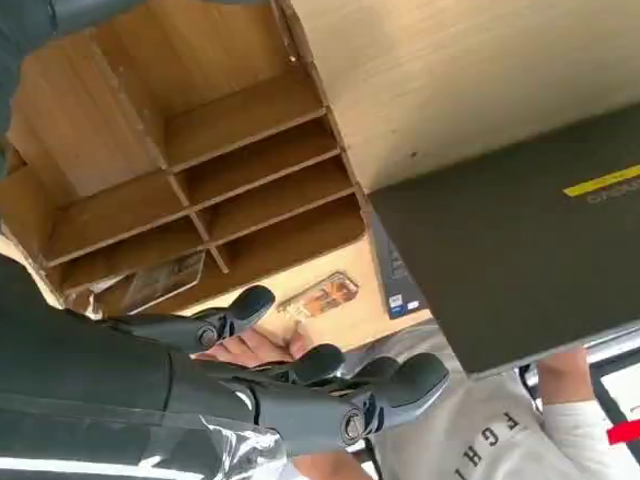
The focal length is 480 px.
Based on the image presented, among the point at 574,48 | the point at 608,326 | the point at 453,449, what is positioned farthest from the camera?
the point at 453,449

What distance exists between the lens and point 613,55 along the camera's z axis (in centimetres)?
43.8

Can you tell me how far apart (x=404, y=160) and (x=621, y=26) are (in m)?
0.22

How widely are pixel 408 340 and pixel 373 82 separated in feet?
2.43

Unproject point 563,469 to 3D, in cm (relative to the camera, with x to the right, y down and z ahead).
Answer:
(43.3, 40.8, 82.0)

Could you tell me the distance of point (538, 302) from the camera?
315 millimetres

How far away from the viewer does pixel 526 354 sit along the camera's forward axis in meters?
0.28

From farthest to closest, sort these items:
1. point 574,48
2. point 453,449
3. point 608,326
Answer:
point 453,449
point 574,48
point 608,326

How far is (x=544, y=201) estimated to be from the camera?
404mm

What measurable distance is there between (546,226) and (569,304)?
0.292 ft

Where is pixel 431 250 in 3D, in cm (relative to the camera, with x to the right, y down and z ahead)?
(9.1, 0.9, 38.7)

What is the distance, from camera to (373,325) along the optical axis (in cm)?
69.6

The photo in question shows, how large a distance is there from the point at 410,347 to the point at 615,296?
0.74 metres

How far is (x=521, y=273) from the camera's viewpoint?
1.116 ft

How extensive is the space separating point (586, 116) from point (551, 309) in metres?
0.28

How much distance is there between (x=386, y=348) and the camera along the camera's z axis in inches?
41.36

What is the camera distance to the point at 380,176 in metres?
0.48

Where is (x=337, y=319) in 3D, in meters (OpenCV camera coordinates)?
(0.024, 0.112, 0.660)

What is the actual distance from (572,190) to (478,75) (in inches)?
5.08

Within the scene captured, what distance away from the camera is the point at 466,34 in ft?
1.26

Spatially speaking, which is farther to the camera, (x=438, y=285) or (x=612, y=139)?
(x=612, y=139)

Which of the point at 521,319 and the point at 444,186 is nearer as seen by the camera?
the point at 521,319
